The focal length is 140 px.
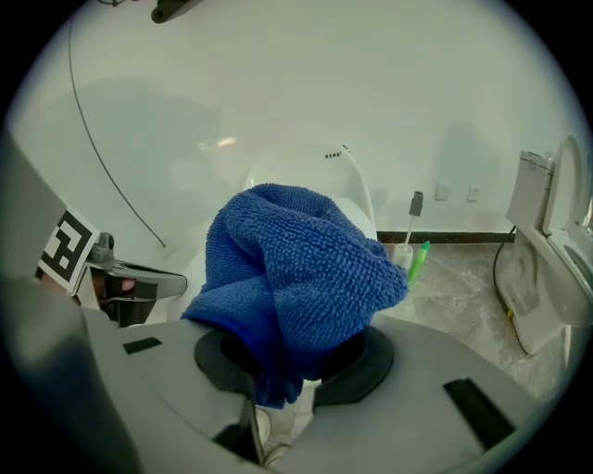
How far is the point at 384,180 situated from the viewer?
62.1cm

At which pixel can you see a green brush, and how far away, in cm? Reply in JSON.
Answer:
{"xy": [418, 261], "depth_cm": 46.4}

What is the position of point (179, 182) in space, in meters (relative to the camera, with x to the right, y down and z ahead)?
(-0.559, -0.246, 0.521)

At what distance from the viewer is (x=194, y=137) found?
1.794 ft

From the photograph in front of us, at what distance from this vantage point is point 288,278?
0.252 feet

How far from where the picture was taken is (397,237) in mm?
762

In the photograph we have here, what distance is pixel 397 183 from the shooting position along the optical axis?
0.607 m

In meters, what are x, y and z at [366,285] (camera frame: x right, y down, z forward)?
(0.035, 0.026, 0.064)

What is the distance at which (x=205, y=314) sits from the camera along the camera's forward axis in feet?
0.204

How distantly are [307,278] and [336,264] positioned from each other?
0.060ft

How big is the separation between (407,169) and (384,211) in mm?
253

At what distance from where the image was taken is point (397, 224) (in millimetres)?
721

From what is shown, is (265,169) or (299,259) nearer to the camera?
(299,259)

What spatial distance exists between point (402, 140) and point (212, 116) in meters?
1.046

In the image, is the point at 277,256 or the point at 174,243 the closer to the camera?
the point at 277,256

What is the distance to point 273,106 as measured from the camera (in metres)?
0.555

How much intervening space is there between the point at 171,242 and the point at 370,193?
1.000 m
